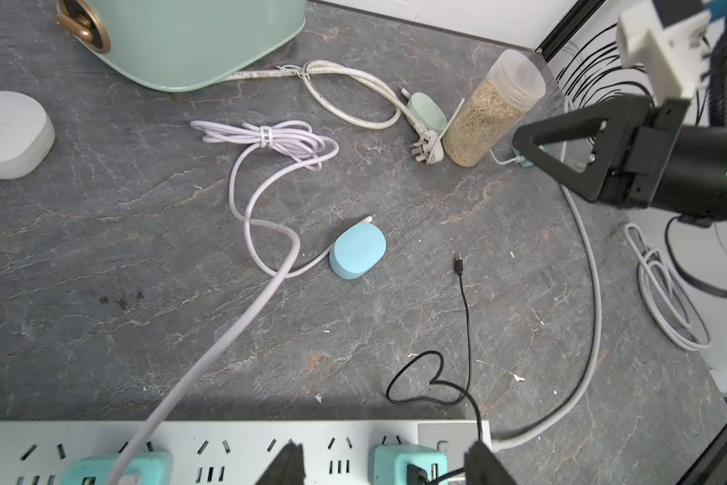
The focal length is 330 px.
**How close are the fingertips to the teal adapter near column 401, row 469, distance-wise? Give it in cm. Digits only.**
14.0

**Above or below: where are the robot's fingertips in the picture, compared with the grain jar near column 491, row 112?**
below

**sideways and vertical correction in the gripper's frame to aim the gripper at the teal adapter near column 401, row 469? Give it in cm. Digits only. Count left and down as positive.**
[-1.2, 11.9]

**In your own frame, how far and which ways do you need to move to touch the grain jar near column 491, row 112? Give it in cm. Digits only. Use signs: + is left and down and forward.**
[-12.8, -5.8, 36.4]

